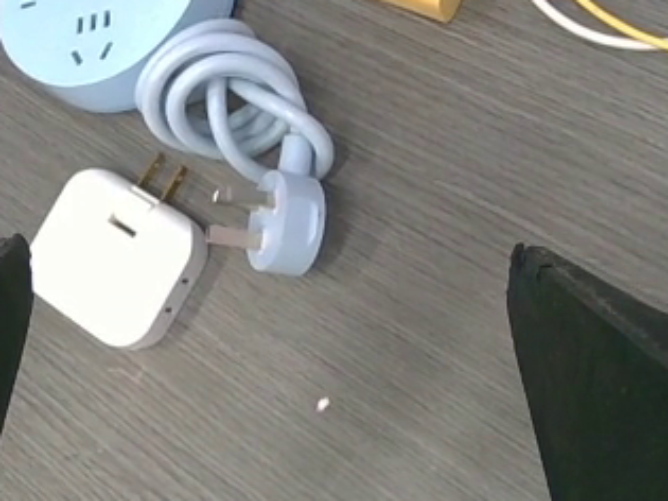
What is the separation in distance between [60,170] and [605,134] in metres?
0.218

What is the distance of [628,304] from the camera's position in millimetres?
116

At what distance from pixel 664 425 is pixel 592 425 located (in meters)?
0.022

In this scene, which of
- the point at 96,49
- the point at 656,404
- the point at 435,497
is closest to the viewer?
the point at 656,404

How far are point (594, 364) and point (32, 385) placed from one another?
27.6 cm

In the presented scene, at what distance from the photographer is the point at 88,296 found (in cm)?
31.6

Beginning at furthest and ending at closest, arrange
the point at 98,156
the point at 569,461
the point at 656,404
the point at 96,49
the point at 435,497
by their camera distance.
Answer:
the point at 98,156, the point at 96,49, the point at 435,497, the point at 569,461, the point at 656,404

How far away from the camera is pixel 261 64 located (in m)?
0.286

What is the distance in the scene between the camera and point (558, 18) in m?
0.297

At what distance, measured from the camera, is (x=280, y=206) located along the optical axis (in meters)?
0.285

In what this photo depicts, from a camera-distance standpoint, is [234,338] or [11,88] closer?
[234,338]

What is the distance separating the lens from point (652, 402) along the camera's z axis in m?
0.095

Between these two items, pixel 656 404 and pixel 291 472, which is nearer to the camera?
pixel 656 404

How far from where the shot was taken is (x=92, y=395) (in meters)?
0.328

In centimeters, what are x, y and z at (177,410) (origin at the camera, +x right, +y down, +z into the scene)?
(-6.0, 6.0, 31.8)

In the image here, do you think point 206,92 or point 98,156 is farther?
point 98,156

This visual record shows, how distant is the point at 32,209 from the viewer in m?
0.348

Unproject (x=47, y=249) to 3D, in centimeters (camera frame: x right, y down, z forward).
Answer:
(-11.4, 0.0, 32.4)

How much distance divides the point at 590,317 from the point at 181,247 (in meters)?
0.218

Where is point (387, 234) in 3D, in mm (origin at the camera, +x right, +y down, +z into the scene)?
(19, -6, 307)

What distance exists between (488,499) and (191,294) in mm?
129

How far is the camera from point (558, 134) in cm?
29.6
